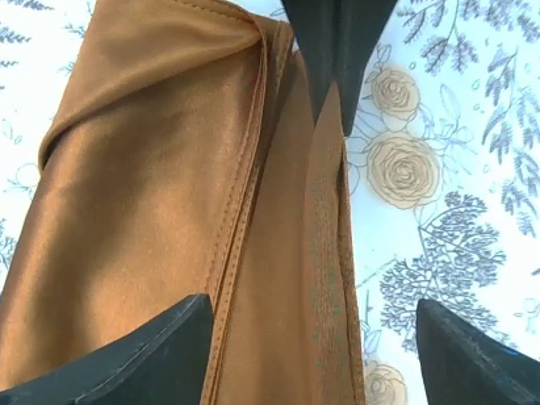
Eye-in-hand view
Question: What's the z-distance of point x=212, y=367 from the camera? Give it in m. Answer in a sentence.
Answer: Looking through the camera, point x=212, y=367 is about 0.200 meters away.

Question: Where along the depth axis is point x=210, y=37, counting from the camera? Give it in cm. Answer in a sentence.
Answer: From the lens, point x=210, y=37 is about 22.8 centimeters away.

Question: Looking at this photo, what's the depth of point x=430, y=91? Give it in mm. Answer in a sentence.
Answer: From where the picture was taken, point x=430, y=91 is about 265 millimeters away.

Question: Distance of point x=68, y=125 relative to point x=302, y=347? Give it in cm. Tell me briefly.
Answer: Straight-line distance, point x=302, y=347 to point x=68, y=125: 12.7 centimeters.

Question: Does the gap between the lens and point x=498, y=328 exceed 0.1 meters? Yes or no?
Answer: Yes.

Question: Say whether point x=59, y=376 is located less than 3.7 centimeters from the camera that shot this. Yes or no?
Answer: No.

